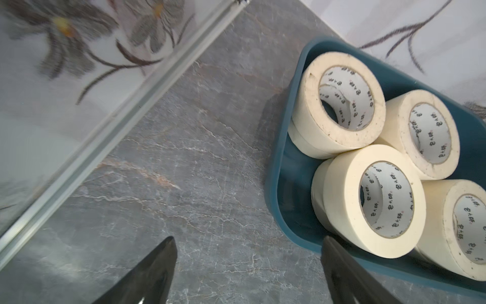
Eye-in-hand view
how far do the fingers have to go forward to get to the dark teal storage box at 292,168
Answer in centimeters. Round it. 16 centimeters
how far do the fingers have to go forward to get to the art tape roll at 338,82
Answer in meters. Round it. 0.19 meters
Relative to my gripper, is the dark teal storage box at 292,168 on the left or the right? right
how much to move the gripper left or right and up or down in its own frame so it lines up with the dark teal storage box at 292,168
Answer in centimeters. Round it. right by 7 centimeters and down by 5 centimeters
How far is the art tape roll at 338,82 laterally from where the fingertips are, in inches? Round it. right by 5 inches
